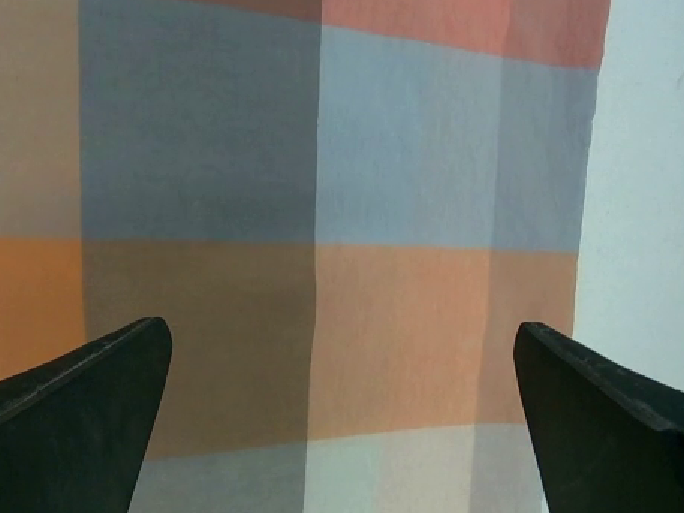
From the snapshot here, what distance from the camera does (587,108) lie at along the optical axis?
0.34 m

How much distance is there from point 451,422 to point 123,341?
24.3cm

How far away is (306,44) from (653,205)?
24.6 cm

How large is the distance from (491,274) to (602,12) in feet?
0.55

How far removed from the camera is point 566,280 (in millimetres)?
345

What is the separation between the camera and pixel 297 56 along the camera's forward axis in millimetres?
272

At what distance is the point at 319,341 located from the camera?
0.962 feet

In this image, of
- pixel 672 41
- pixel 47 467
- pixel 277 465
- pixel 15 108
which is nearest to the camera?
pixel 47 467

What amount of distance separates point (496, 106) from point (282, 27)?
0.12 m

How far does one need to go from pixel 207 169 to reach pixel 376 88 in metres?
0.09

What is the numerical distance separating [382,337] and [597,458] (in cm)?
21.0

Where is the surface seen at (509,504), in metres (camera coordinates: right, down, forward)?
(0.103, 0.153, 0.351)

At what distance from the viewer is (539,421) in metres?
0.13

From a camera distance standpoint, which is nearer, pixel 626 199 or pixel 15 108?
pixel 15 108

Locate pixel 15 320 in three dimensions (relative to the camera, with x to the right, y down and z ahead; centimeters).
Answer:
(-13.4, 2.7, 24.3)

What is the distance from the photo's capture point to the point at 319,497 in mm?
304

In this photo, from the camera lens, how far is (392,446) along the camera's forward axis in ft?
1.04

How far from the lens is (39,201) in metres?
0.24

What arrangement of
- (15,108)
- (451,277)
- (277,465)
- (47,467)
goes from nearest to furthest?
(47,467)
(15,108)
(277,465)
(451,277)

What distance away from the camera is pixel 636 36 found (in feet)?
1.14

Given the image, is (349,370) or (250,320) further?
(349,370)

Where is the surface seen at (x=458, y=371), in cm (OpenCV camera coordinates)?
(6.6, 6.5, 32.6)

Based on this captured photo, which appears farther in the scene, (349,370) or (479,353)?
(479,353)
